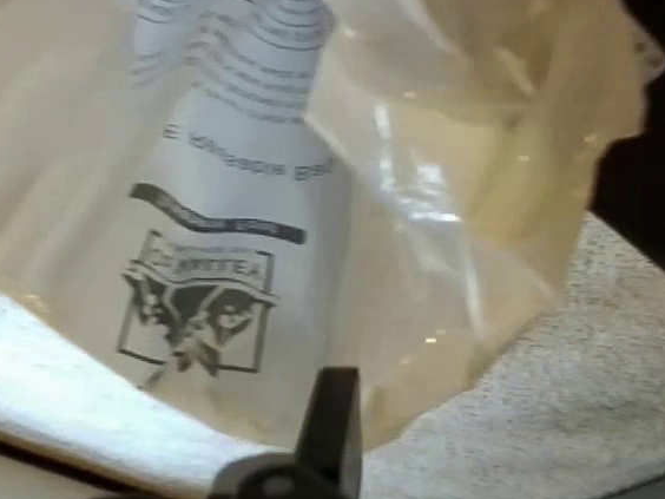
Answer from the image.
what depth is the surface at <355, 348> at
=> It's 32.1 centimetres away.
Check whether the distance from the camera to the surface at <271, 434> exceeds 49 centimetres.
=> No
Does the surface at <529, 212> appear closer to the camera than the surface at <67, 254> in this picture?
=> Yes
